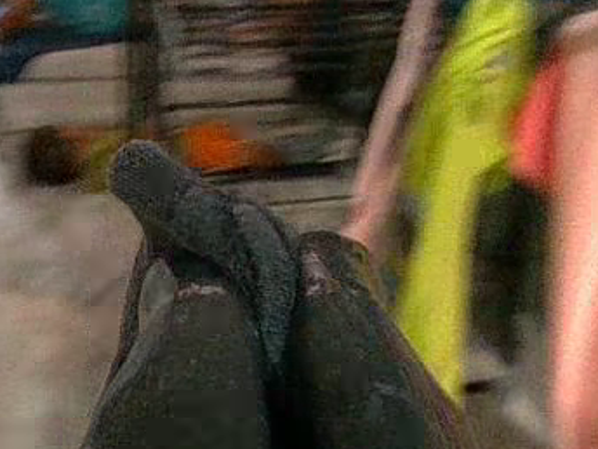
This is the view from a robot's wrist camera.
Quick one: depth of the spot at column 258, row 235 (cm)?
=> 8.0cm
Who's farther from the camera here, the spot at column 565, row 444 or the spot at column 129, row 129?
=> the spot at column 129, row 129
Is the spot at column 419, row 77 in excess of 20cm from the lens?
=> yes
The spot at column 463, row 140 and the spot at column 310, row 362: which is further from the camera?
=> the spot at column 463, row 140
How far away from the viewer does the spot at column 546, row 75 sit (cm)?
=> 68.8cm
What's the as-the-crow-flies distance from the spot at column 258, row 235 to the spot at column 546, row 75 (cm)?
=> 66.4cm
